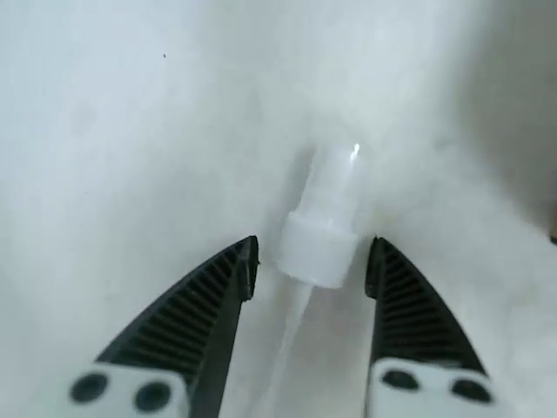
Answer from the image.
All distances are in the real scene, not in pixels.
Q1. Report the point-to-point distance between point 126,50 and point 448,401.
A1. 187 millimeters

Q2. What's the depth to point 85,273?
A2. 190 millimeters

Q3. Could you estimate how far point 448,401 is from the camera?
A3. 72 millimeters

